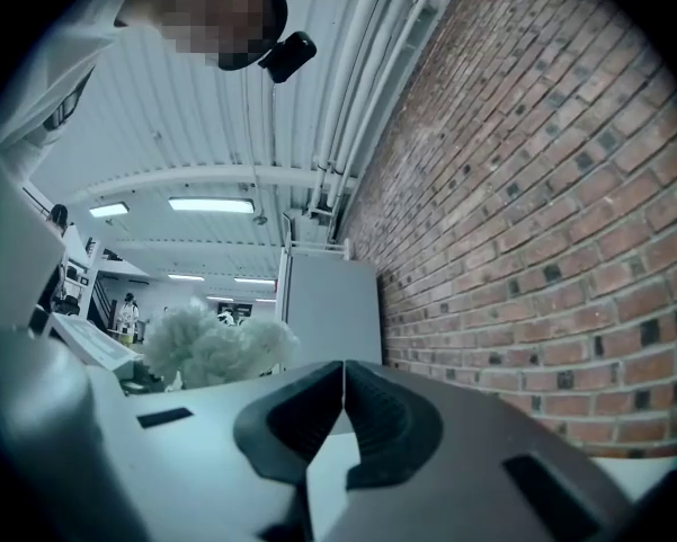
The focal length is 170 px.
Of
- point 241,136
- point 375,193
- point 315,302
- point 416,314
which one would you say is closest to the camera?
point 416,314

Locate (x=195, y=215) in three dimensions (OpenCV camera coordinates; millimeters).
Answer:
(-2433, -939, 2353)

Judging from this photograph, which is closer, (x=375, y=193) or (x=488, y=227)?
(x=488, y=227)

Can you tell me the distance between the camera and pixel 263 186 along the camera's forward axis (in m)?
2.00

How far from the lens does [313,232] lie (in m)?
2.47

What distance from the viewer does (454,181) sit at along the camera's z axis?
50.9 cm

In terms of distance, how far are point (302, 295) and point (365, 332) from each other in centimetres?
37.7

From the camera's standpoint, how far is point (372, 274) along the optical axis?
0.98 meters

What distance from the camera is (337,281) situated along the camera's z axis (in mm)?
913

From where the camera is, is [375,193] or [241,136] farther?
[241,136]

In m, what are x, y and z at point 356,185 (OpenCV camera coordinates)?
(0.197, -0.966, 1.793)

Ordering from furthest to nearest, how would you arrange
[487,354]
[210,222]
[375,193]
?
[210,222] > [375,193] > [487,354]

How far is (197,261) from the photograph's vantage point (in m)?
3.51

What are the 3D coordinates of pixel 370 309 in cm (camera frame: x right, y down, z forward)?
(17.0, 20.8, 89.7)

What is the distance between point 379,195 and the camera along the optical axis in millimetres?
1179

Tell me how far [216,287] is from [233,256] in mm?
1477

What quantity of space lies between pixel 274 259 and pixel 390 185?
10.175 ft

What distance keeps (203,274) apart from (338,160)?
446.7cm

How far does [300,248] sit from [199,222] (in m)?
2.39

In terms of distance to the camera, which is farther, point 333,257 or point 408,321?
point 333,257

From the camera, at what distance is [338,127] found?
1375mm

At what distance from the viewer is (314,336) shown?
2.577 feet

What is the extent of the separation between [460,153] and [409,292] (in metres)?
0.62
